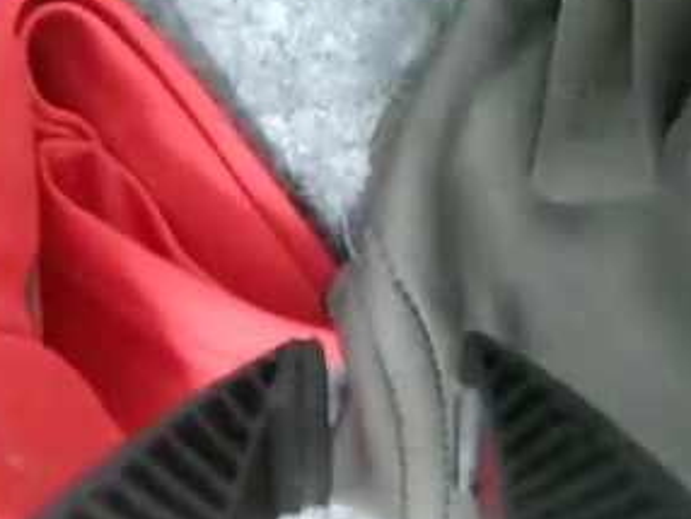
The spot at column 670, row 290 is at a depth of 175 mm.
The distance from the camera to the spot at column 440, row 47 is 162 mm.
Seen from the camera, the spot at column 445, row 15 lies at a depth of 163 mm.
